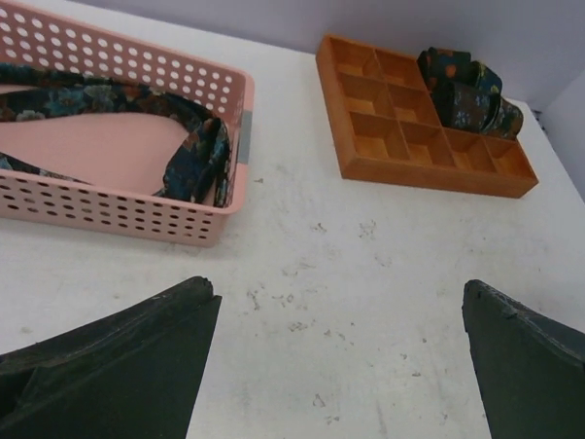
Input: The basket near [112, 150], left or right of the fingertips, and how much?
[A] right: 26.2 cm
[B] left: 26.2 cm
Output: B
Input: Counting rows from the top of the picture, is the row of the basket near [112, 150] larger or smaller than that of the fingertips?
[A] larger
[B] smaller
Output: B
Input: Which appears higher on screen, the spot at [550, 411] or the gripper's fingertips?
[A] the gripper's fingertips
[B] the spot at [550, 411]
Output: A
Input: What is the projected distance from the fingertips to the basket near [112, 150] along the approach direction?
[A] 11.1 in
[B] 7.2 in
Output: A
